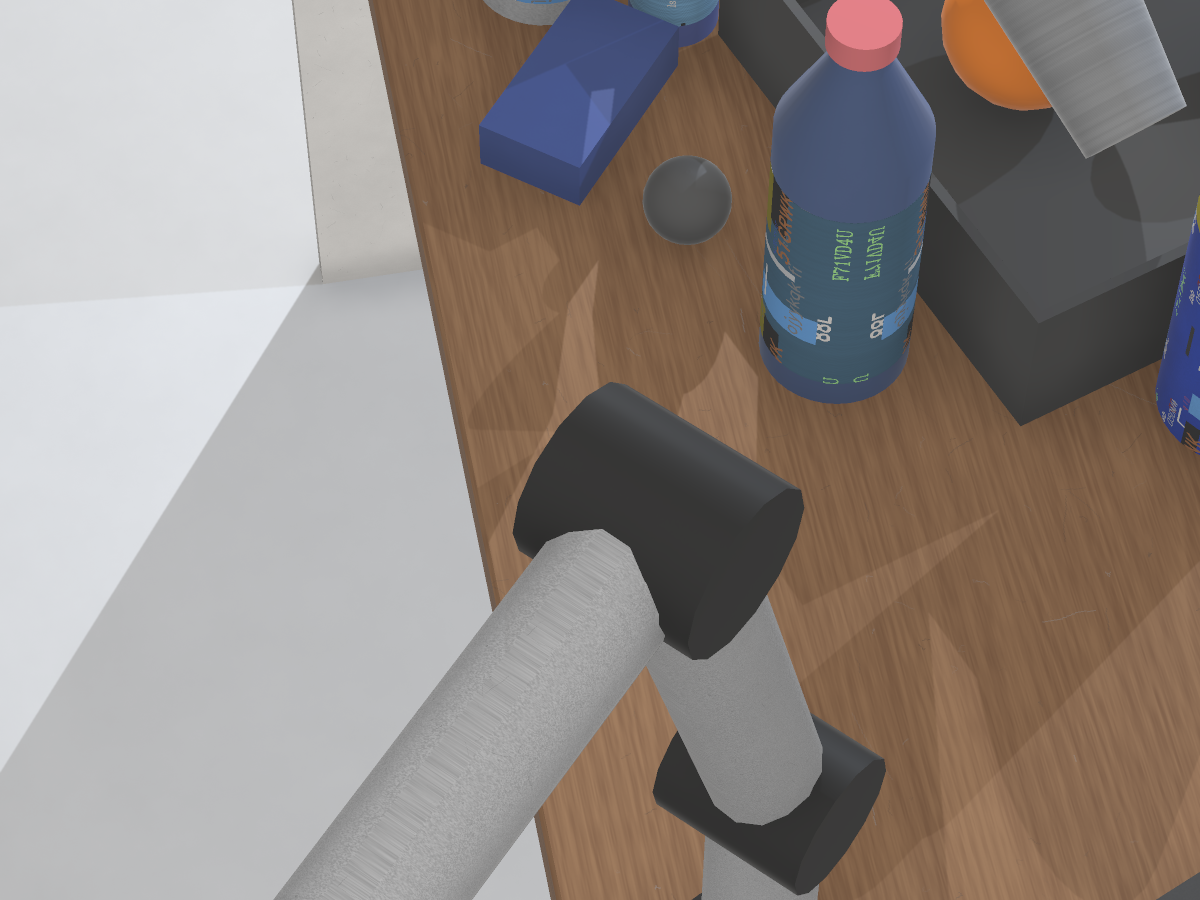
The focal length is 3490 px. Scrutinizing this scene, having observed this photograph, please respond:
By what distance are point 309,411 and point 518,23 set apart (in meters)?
0.897

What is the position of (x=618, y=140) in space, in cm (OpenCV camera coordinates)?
(0.9, -14.2, 160.3)

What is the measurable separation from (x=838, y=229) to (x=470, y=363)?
19.8cm

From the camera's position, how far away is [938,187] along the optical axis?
1.500m

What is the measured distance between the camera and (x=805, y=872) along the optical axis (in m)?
1.201

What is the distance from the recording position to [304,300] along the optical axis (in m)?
2.574

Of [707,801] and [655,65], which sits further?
[655,65]

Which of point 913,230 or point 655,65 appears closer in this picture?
point 913,230

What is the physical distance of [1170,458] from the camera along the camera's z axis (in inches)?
59.49

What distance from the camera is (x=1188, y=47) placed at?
1641mm

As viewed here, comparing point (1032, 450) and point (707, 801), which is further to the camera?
point (1032, 450)

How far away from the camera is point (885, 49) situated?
1366mm

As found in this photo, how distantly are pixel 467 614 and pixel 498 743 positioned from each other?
148.6 cm

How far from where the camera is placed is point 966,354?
5.056ft

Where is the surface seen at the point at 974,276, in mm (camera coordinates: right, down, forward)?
(161, -75, 1498)

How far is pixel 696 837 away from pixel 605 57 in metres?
0.394

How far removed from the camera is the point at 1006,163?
1.601 m
